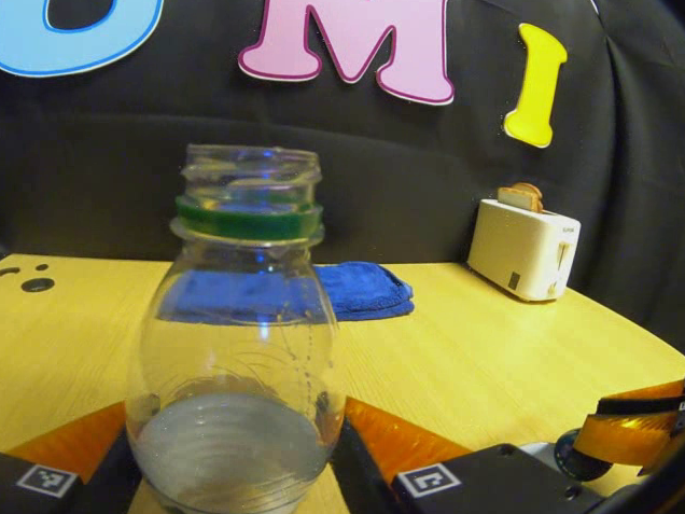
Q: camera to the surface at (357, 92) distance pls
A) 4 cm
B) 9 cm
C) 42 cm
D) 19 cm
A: C
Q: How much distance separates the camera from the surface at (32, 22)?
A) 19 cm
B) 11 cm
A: A
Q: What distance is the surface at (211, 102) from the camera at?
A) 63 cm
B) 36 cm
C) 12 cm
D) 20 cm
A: B
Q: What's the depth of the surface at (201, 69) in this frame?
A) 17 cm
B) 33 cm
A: B
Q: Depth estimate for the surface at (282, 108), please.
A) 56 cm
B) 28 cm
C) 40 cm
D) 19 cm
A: C
